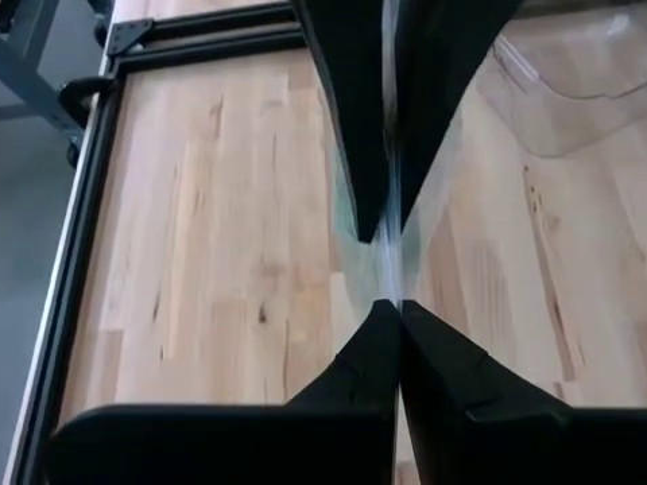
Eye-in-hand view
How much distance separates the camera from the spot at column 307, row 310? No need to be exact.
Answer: That's 17 inches.
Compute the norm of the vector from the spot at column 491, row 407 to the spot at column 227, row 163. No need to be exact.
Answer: Around 20 inches.
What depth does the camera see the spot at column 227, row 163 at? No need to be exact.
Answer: Looks like 21 inches.
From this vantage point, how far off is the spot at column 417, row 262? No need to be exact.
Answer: About 17 inches.
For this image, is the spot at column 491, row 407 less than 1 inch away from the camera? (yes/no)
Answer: No
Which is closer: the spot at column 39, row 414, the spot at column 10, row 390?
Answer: The closer one is the spot at column 39, row 414.
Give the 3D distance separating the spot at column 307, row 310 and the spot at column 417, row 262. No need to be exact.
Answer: I get 5 inches.
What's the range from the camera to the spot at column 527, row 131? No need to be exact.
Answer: It's 19 inches away.
